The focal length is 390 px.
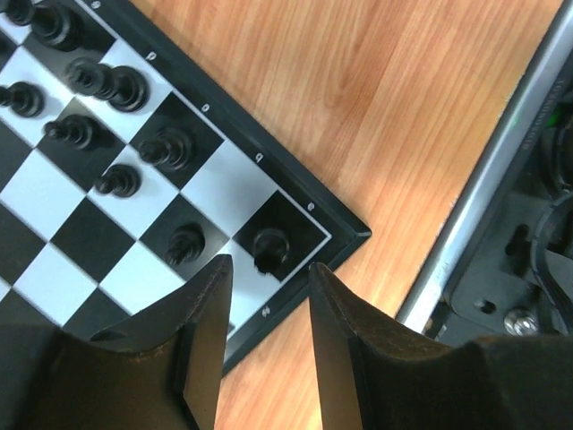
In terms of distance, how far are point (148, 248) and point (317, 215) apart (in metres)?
0.081

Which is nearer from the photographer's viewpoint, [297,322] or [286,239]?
[286,239]

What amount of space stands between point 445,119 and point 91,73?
0.150m

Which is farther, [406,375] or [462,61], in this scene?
[462,61]

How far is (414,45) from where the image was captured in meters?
0.177

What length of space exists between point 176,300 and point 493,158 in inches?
6.36

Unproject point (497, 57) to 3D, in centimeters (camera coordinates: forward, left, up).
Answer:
(17.7, -9.5, 7.1)

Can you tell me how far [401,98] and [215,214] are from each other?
101 mm

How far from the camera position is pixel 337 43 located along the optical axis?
178 mm

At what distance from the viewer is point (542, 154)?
17.4cm

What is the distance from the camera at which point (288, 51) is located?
17.9 cm

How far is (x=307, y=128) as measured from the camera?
0.607 feet

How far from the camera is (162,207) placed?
176 millimetres

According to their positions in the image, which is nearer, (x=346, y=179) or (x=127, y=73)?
(x=127, y=73)

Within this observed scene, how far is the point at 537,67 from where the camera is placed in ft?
0.583

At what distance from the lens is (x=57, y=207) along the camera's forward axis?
0.177 m

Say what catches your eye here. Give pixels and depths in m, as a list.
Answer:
- board (46, 192): 0.176 m

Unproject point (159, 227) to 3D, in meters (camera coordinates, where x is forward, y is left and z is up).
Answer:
(0.178, 0.059, -0.006)
